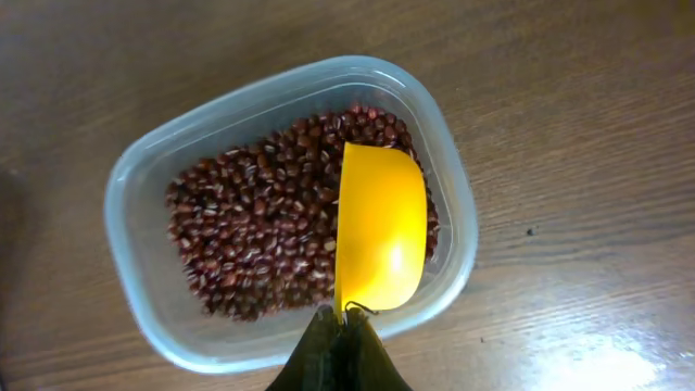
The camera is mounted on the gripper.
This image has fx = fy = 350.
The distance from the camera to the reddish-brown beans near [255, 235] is 18.3 cm.
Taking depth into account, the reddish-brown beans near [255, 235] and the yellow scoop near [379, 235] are 10.3 cm apart.
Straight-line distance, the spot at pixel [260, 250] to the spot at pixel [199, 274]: 3.6 cm.
